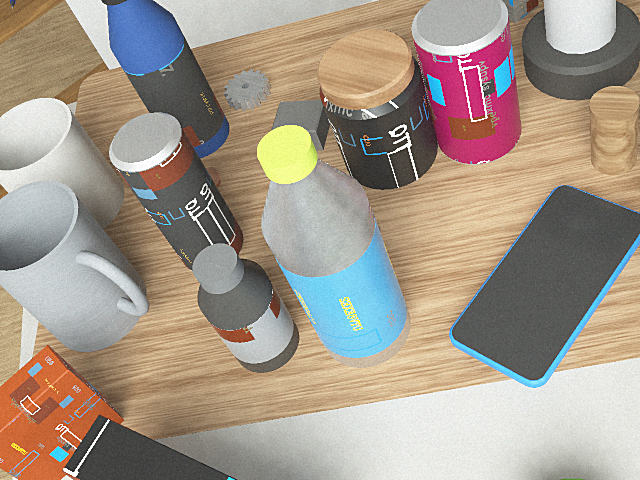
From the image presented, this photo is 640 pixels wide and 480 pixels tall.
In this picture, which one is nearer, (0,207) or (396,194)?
(0,207)

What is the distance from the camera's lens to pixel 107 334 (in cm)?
63.6

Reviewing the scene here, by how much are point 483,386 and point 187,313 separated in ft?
0.765

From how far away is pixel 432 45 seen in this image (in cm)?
56.5

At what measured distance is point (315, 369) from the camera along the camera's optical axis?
1.921ft

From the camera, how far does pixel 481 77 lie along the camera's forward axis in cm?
57.6

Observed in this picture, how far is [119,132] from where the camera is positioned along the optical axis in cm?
58.0

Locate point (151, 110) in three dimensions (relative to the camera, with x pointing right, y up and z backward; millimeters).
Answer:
(-140, 108, -700)

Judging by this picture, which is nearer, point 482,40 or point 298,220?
point 298,220

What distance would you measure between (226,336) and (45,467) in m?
0.154

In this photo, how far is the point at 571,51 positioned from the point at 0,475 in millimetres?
1478

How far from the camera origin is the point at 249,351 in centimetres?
57.0

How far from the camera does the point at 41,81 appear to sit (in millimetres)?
2436

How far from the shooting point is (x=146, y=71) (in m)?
0.658

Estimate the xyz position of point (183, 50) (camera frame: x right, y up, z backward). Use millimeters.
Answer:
(-108, 150, -668)

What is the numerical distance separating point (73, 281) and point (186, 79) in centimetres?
19.4

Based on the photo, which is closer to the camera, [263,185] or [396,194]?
[396,194]

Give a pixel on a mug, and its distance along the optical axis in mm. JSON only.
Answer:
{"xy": [63, 163], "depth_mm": 661}
